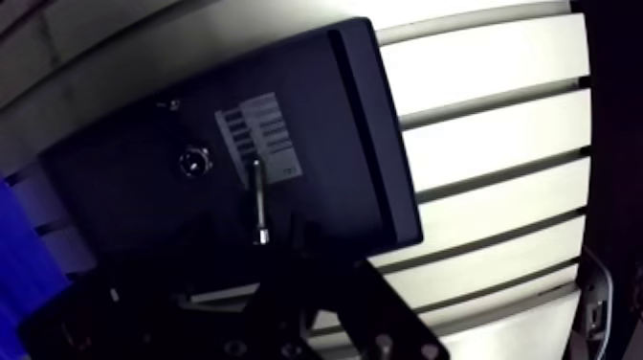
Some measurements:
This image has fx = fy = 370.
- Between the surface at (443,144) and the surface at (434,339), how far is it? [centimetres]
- About 14.2 cm.
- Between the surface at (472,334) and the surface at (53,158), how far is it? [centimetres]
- About 34.0 cm.
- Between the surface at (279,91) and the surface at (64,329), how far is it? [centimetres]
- About 15.0 cm.
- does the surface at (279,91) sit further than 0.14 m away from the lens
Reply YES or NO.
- YES.
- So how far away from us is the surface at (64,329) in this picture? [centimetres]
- About 8.9 cm.
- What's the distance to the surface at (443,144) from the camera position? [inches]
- About 8.2 in.
